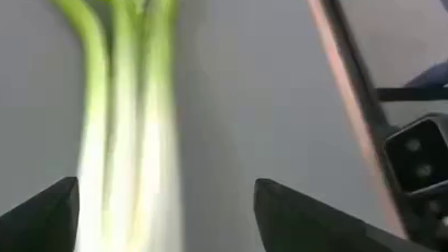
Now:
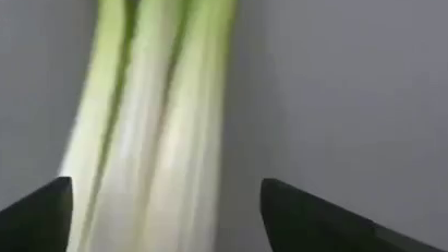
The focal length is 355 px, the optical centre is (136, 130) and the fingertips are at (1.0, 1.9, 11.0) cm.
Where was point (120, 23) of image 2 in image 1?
[103, 63]
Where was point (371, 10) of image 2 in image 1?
[257, 48]
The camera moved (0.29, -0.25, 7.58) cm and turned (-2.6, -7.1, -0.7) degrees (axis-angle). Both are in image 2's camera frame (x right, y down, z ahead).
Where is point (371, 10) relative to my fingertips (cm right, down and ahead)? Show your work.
In image 1: (257, 48)
Lens distortion: small
With the camera's turn undone = (257, 48) rotated by (2.6, 7.1, 0.7) degrees = (312, 28)
Parallax in x = 312 - 371 = -59 px
Pixels from centre = 312 - 136 = 176 px
Depth = (focal length * move right - pixels from centre * move ahead) / parallax = (355 * 0.29 - 176 * 7.58) / (-59) = (102.95 - 1334.08) / (-59) = -1231.13 / (-59) = 20.9 cm
Right of the camera ~ 14.1 cm
Down from the camera ~ -7.2 cm
From the fingertips = (right, down, depth) - fingertips = (14.1, -7.2, 20.9) - (1.0, 1.9, 11.0) = (13.1, -9.1, 9.9) cm
Is that point where the fingertips would close? no
